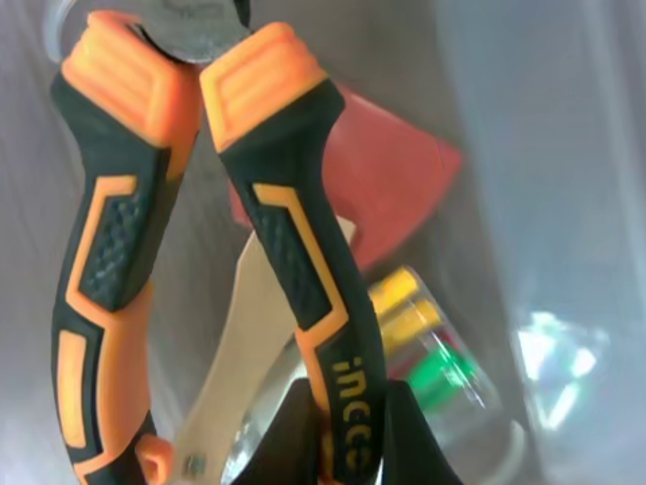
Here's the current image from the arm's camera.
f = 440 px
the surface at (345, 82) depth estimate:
18.8 cm
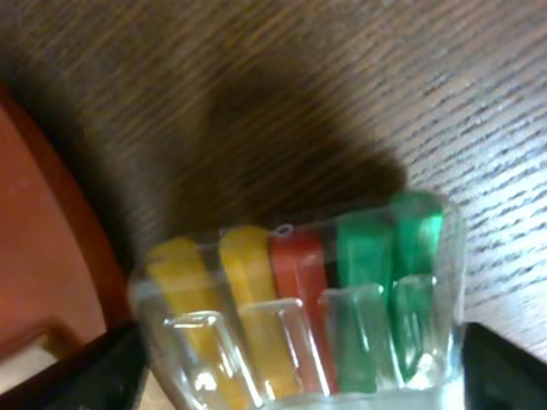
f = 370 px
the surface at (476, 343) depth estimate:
8.2 cm
